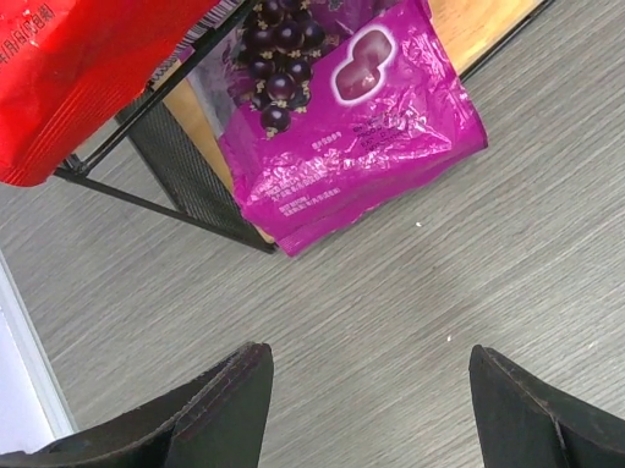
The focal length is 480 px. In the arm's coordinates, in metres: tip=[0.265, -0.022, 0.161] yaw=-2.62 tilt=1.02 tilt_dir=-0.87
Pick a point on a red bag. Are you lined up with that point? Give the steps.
Red bag: at (70, 61)
Spot straight below the gripper: (439, 353)
Offset right in the picture ≈ -0.062 m
Offset up in the picture ≈ 0.075 m
Picture right, in the arm's axes = (cos(yaw), sin(yaw)) = (cos(-2.62), sin(-2.62)) = (-0.867, -0.498)
Picture up, in the arm's axes = (-sin(yaw), cos(yaw)) = (0.498, -0.867)
Move = offset right × picture right + offset up × picture up = -0.062 × (-0.867, -0.498) + 0.075 × (0.498, -0.867) = (0.091, -0.034) m
Goal = tip + move = (0.265, -0.022) + (0.091, -0.034) = (0.356, -0.056) m
Length of the move = √(0.091² + (-0.034)²) = 0.097 m
Lined up (within 0.02 m)? 0.097 ≥ 0.02, so no
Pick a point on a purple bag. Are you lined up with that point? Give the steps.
Purple bag: at (325, 139)
Spot straight below the gripper: (439, 353)
Offset right in the picture ≈ -0.043 m
Offset up in the picture ≈ 0.106 m
Picture right, in the arm's axes = (cos(yaw), sin(yaw)) = (cos(-2.62), sin(-2.62)) = (-0.867, -0.498)
Picture up, in the arm's axes = (-sin(yaw), cos(yaw)) = (0.498, -0.867)
Move = offset right × picture right + offset up × picture up = -0.043 × (-0.867, -0.498) + 0.106 × (0.498, -0.867) = (0.090, -0.070) m
Goal = tip + move = (0.265, -0.022) + (0.090, -0.070) = (0.355, -0.092) m
Length of the move = √(0.090² + (-0.070)²) = 0.114 m
Lined up (within 0.02 m)? 0.114 ≥ 0.02, so no
